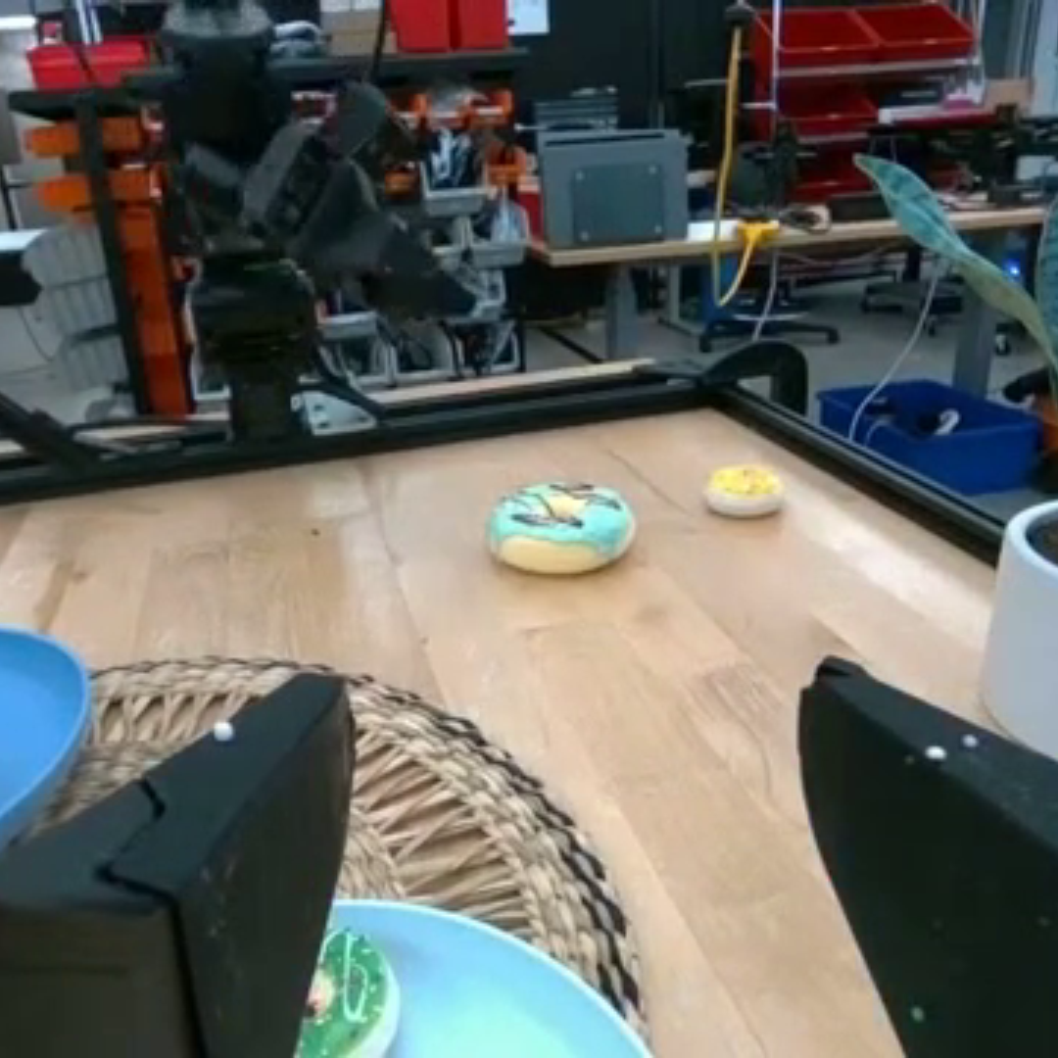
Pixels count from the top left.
1. Any idea how wide the teal donut is, in centimeters? Format: JSON
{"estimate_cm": 7.9}
